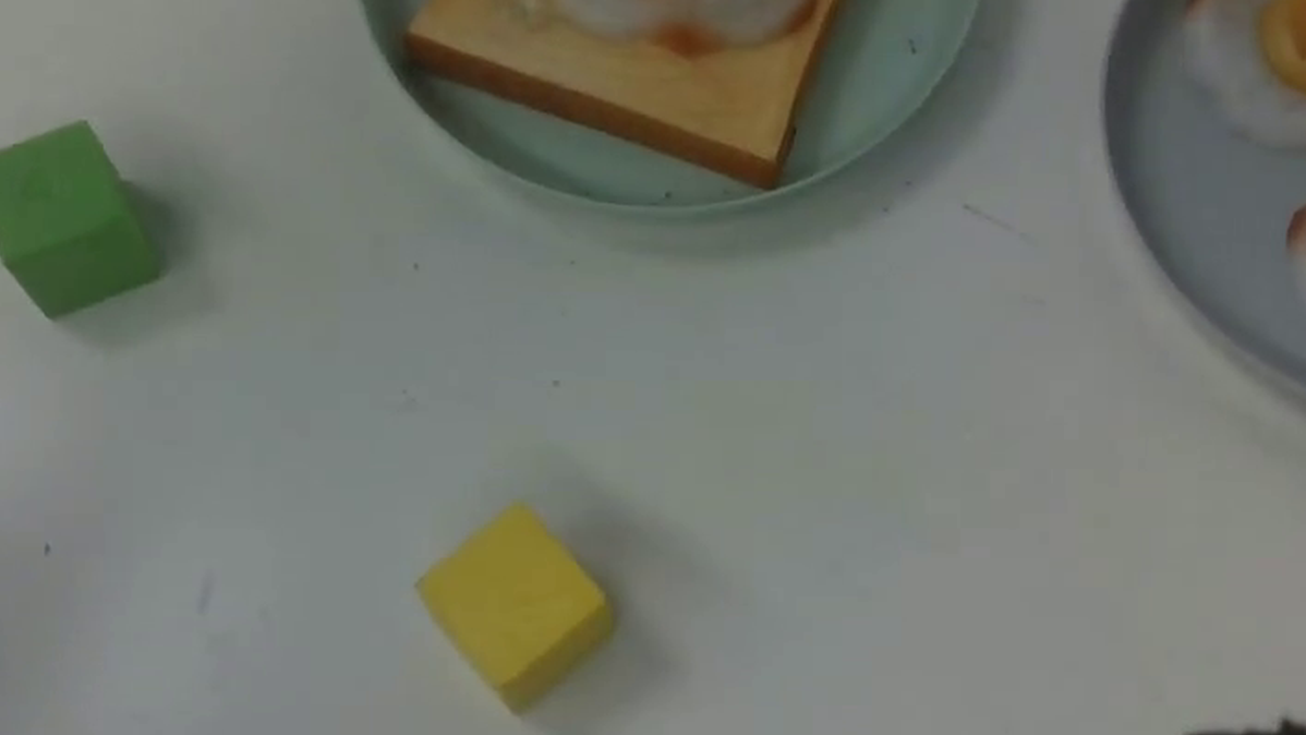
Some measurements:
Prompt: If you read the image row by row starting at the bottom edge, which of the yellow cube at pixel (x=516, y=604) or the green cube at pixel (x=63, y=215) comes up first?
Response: the yellow cube

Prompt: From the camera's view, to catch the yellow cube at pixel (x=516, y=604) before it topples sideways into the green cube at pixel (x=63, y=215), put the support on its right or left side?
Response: left

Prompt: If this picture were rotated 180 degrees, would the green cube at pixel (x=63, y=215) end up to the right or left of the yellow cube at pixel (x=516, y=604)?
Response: right

